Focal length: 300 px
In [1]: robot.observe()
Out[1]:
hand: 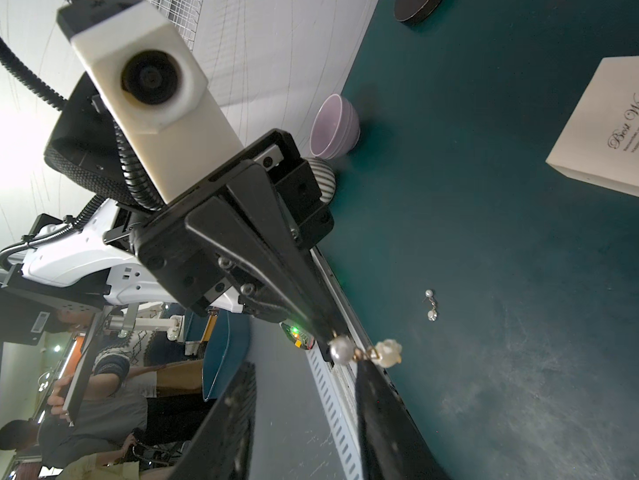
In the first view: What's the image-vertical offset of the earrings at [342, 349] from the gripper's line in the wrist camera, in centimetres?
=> 0.8 up
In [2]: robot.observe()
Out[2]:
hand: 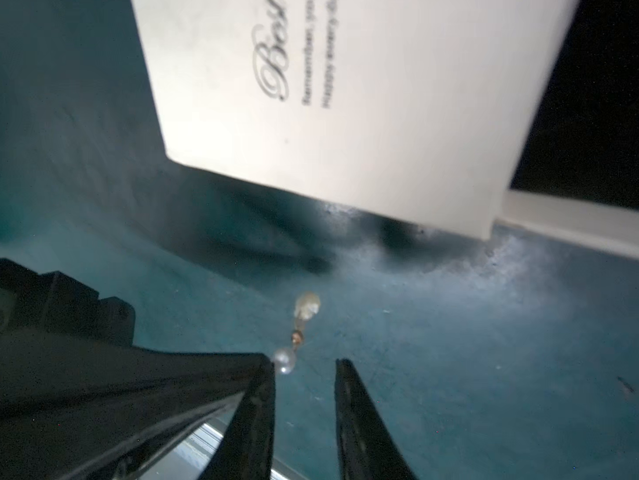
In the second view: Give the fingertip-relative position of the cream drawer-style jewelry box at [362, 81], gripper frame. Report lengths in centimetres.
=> 1.2 right / 8.4 up / 0.5 back
